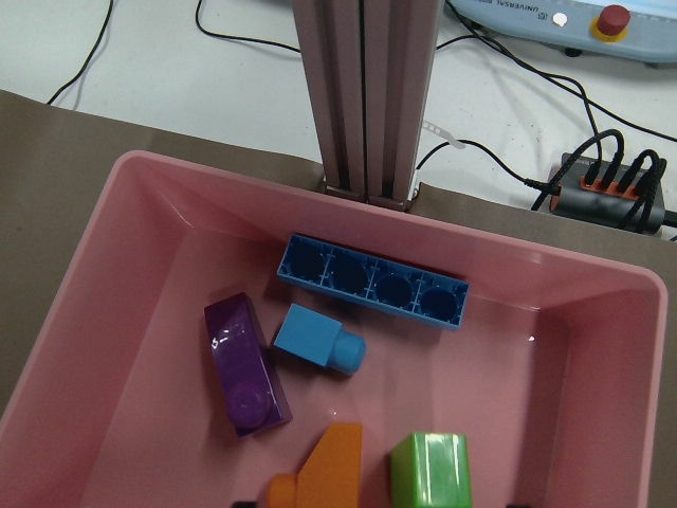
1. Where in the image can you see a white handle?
not in the image
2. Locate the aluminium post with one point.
365,95
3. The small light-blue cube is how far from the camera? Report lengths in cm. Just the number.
32.5
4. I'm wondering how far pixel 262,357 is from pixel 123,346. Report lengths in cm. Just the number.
10.4
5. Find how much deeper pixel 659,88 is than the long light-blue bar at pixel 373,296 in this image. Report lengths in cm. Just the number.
18.8
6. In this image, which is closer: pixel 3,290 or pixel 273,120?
pixel 3,290
